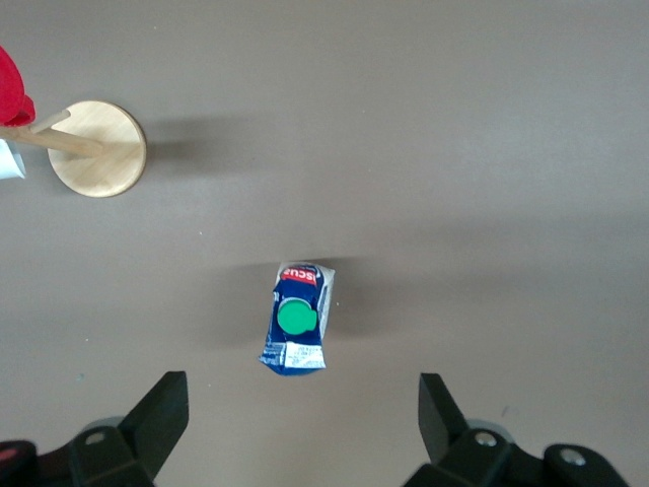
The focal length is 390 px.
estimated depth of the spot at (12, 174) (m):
0.41
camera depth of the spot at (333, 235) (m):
0.55
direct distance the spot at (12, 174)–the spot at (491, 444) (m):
0.50
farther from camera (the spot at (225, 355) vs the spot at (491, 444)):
spot at (225, 355)
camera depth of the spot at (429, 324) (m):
0.57
